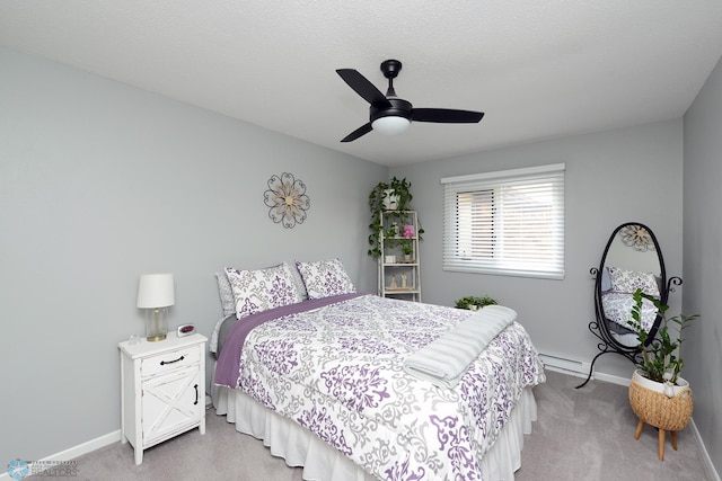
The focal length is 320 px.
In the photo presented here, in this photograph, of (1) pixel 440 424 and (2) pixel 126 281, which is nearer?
(1) pixel 440 424

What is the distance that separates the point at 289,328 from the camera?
232cm

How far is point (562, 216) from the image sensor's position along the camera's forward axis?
11.4 ft

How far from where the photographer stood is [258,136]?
10.4 ft

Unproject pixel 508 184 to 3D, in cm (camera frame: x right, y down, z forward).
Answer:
(174, -67, 378)

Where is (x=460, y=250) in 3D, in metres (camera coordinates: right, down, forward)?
(1.31, 0.13, 4.20)

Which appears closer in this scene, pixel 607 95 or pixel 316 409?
pixel 316 409

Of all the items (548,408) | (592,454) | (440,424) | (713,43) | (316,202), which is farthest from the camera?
(316,202)

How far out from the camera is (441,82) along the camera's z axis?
88.4 inches

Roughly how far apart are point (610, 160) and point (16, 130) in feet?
15.5

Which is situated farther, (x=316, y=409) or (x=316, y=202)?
(x=316, y=202)

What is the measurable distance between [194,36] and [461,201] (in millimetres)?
3352

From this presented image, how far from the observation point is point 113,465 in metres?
2.01

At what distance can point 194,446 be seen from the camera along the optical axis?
2203 millimetres

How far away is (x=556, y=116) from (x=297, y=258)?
2.86 m

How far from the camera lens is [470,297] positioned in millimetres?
3816

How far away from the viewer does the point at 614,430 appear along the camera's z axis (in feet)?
7.79

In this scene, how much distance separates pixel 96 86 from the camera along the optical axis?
2.18 m

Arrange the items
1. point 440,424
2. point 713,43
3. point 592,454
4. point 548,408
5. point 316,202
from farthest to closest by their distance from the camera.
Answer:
1. point 316,202
2. point 548,408
3. point 592,454
4. point 713,43
5. point 440,424

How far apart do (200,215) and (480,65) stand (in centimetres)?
241

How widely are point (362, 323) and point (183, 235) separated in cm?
163

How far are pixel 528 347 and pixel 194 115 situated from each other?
326cm

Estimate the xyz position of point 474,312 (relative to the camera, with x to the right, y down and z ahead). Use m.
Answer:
(0.93, 0.59, 2.64)
